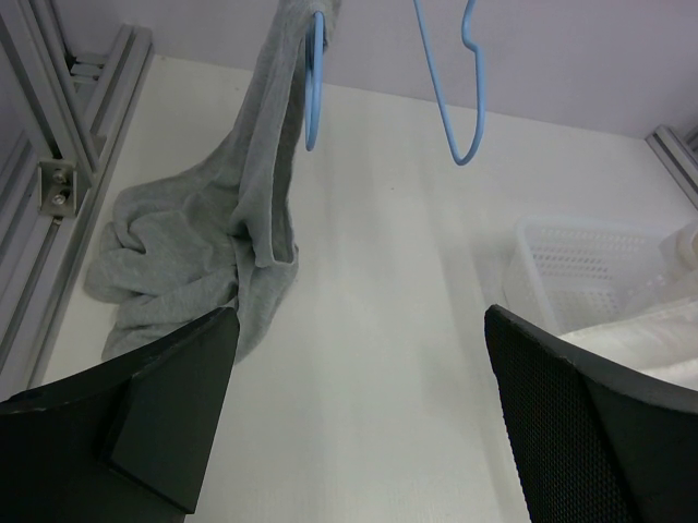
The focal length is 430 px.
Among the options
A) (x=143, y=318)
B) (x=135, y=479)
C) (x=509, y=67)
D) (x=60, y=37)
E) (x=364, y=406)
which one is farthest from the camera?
(x=509, y=67)

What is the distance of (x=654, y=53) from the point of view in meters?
0.737

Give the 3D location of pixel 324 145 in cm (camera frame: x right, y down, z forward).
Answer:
(-4.6, -17.7, 64.4)

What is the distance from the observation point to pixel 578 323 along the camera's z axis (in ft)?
1.854

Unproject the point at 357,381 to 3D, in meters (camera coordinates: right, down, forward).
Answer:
(0.003, 0.127, 0.450)

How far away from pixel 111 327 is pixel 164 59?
18.05 inches

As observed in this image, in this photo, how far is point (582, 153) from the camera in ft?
2.665

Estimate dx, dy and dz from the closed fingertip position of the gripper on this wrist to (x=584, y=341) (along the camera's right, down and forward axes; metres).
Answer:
(0.194, 0.048, 0.209)

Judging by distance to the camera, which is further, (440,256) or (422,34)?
(422,34)

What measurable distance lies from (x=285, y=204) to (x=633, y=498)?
34.4cm

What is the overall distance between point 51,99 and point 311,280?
0.990ft

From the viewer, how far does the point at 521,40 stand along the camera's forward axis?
2.285ft

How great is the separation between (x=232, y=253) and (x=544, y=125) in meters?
0.678

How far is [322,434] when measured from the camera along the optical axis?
0.413 m

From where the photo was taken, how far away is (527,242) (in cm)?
48.0

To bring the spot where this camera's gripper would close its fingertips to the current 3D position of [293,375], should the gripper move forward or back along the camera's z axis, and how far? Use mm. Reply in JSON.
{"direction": "forward", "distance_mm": 289}

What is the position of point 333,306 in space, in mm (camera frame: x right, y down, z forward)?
(-25, 51, 494)

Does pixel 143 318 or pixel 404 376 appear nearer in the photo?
pixel 143 318

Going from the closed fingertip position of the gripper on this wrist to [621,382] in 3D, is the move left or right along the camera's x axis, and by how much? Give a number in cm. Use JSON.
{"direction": "right", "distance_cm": 5.0}

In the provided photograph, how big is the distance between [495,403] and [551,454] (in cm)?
41.0

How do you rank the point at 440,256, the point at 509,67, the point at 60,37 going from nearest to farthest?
the point at 440,256 < the point at 60,37 < the point at 509,67

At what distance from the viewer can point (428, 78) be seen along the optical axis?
0.741 meters

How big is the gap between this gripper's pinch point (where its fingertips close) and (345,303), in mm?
352

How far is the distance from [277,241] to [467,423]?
27.8cm

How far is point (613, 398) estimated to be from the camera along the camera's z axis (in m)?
0.073

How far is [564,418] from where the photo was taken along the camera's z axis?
0.091m

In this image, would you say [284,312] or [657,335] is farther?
[284,312]
